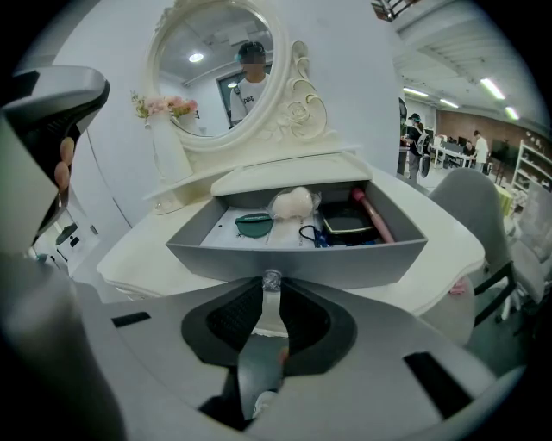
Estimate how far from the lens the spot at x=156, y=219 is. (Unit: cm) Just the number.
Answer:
38.8
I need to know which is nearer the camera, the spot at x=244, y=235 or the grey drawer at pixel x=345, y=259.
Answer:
grey drawer at pixel x=345, y=259
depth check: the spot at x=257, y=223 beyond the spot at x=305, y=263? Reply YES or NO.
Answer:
YES
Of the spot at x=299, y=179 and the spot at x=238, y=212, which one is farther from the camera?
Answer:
spot at x=238, y=212
